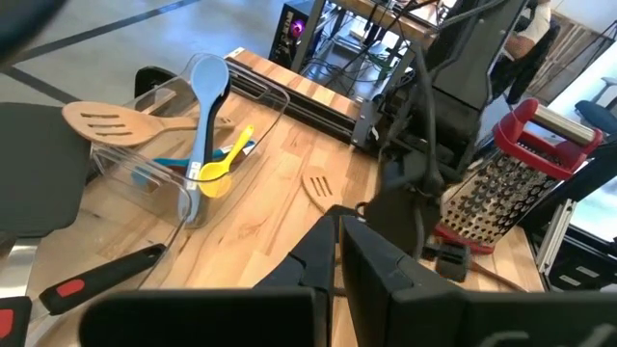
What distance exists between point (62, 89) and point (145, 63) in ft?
1.778

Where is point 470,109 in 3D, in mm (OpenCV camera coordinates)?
(158, -66, 305)

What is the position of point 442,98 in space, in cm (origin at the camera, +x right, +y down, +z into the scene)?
(12.9, -7.6, 30.6)

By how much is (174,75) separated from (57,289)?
1.252 ft

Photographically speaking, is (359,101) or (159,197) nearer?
(159,197)

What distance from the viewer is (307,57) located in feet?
6.832

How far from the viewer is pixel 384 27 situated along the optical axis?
64.56 inches

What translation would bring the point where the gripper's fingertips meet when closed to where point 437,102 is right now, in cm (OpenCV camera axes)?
(11.4, -9.1, 19.5)

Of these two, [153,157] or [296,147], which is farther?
[296,147]

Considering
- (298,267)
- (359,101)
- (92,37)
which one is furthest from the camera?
(92,37)

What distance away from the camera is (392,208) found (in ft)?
0.901

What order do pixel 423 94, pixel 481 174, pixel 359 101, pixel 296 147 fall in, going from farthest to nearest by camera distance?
pixel 359 101 → pixel 296 147 → pixel 481 174 → pixel 423 94

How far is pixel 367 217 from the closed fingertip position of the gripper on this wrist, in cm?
18.0

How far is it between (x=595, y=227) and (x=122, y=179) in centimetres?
84.2

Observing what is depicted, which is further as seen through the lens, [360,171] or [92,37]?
[92,37]

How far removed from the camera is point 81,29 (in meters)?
2.041

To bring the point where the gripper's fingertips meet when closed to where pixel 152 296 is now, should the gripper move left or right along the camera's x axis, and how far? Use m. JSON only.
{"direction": "left", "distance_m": 0.028}

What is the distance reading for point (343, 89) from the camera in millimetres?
2528

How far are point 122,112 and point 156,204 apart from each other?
0.124m

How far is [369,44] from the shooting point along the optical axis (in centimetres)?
291.0

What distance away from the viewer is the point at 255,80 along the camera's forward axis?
0.676 metres

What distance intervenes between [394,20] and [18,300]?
1.752 m

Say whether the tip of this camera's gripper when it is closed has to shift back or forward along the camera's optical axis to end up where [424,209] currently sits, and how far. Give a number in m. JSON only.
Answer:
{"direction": "forward", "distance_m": 0.160}

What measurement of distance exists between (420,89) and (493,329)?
0.304 meters

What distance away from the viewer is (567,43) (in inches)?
140.22

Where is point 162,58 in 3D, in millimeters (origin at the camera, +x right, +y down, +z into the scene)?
(-1015, -810, 2125)

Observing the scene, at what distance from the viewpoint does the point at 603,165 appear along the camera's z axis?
1.796 ft
